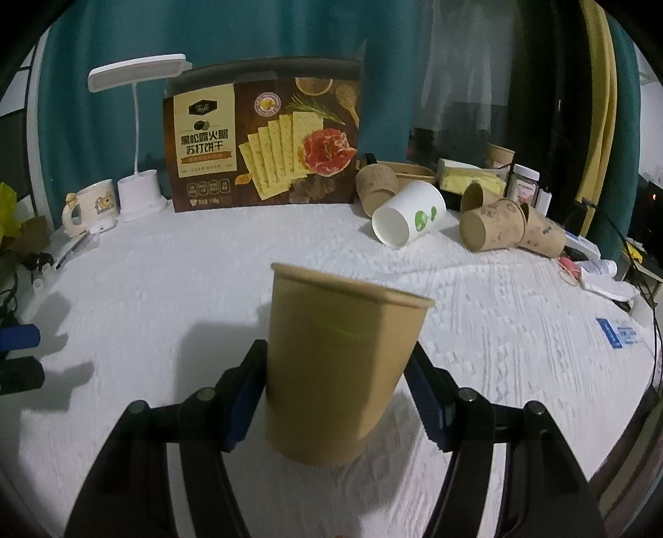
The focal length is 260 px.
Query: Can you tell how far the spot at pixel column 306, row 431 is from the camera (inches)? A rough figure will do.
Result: It's roughly 3in from the lens.
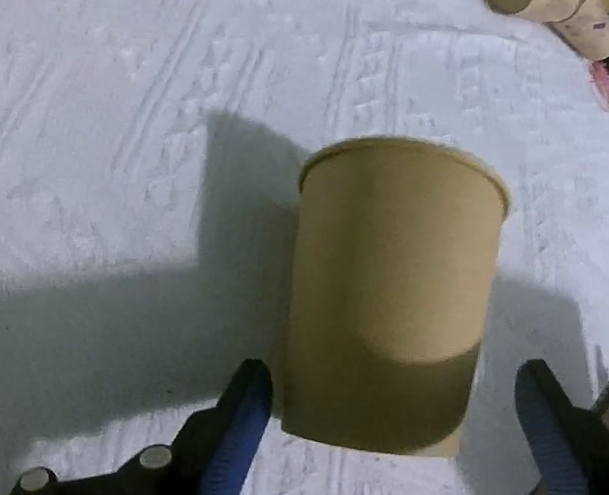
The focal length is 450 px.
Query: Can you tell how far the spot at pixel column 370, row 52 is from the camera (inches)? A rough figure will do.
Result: It's roughly 9in from the lens.
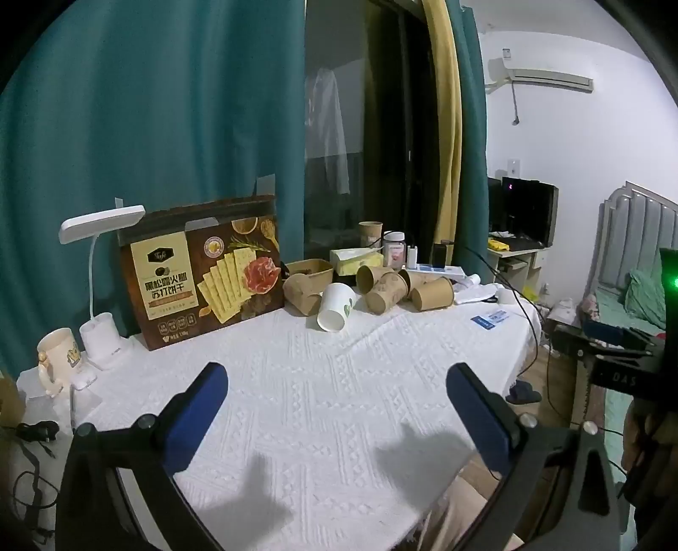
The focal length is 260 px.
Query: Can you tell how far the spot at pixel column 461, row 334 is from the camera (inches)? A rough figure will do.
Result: It's roughly 19in from the lens.
